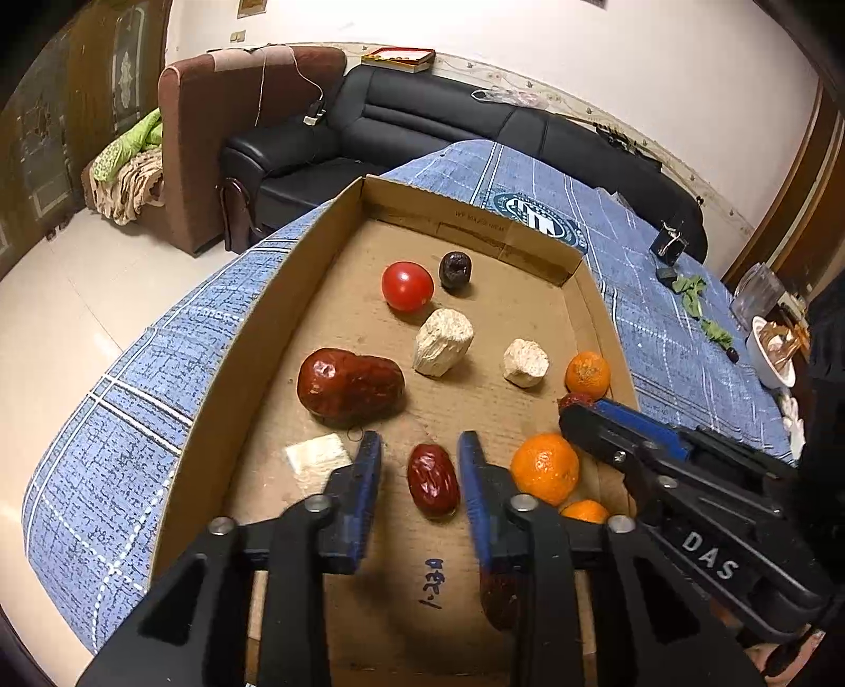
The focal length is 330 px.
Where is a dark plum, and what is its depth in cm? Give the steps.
Pixel: (456, 270)
Opposite edges: (455, 251), (455, 291)
Apparent size = 291 − 251 = 40 px
True size ≈ 2.8 cm
Depth = focal length × true size ÷ apparent size = 330 × 2.8 ÷ 40 = 23.1 cm
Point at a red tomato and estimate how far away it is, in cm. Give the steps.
Pixel: (407, 286)
Opposite edges: (381, 287), (434, 287)
Apparent size = 434 − 381 = 53 px
True size ≈ 3.1 cm
Depth = focal length × true size ÷ apparent size = 330 × 3.1 ÷ 53 = 19.3 cm
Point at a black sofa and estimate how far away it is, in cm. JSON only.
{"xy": [423, 122], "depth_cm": 113.5}
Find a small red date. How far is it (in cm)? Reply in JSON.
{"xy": [433, 479], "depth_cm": 12.1}
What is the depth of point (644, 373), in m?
0.24
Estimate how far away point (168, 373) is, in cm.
13.3
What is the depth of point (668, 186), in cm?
95.4
